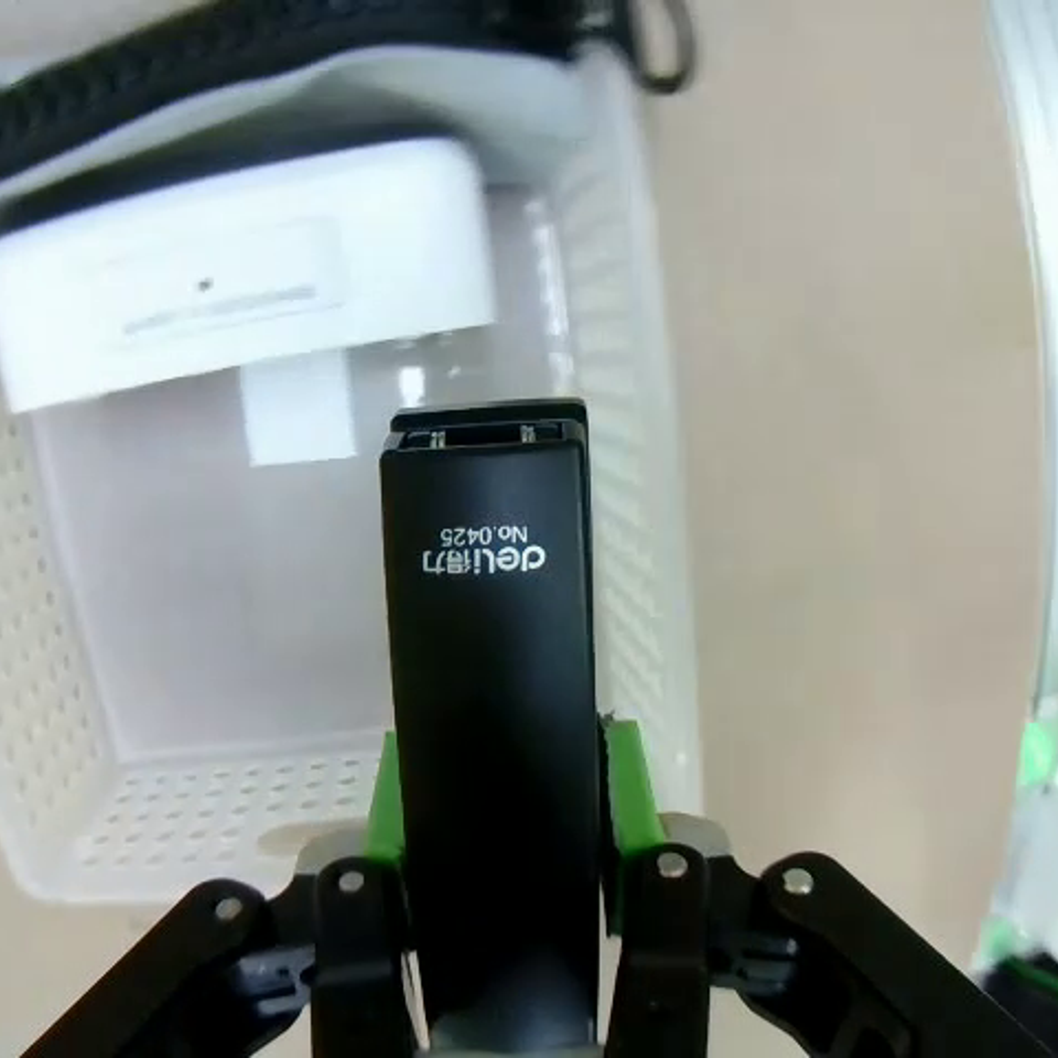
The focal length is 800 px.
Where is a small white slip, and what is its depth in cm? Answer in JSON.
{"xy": [296, 415], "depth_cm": 26.1}
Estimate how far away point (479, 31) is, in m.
0.15
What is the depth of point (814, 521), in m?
0.27
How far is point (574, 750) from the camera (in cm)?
10.3
